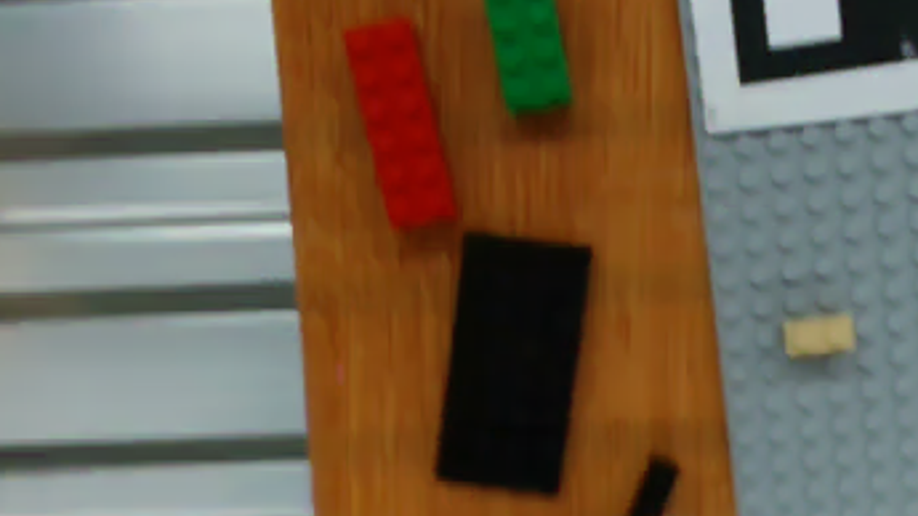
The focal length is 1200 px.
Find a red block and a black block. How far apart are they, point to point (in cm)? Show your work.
Red block: at (392, 86), depth ≈ 28.5 cm
Black block: at (522, 275), depth ≈ 29.4 cm
Gap in the image plane ≈ 5.3 cm
Depth gap = 29.4 − 28.5 = 0.9 cm
Distance = √(gap in the image plane² + depth gap²) = √(5.3² + 0.9²) = 5.4 cm
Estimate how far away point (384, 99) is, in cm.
28.5
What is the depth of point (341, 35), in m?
0.294
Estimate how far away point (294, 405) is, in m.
0.308
